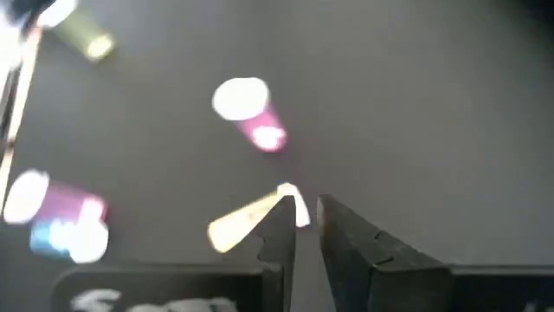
I need to move sideways to line up with the pink bottle at (241, 102), and the move is 3 cm left.
The gripper's remaining advance to be level with the pink bottle at (241, 102) is 7 cm.
Seen from the wrist camera, the pink bottle at (241, 102) sits off the gripper axis vertically, at 3 cm up.
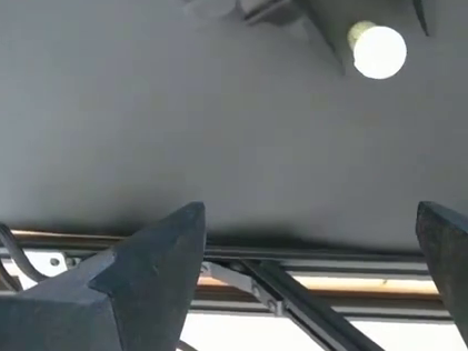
I need to move sideways to line up with the white cap, and the move is 4 cm right.
The gripper's remaining advance to be level with the white cap is 10 cm.
Seen from the wrist camera, the white cap sits off the gripper axis vertically, at 5 cm up.
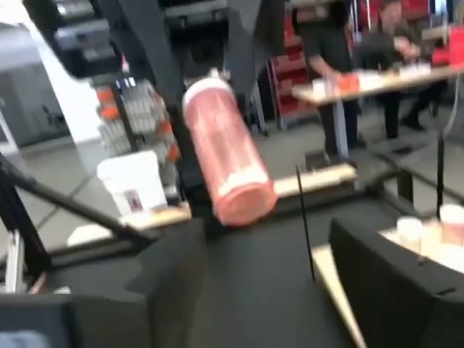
I need to move sideways to line up with the pink bottle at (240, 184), and the move is 1 cm left.
The gripper's remaining advance to be level with the pink bottle is 1 cm.
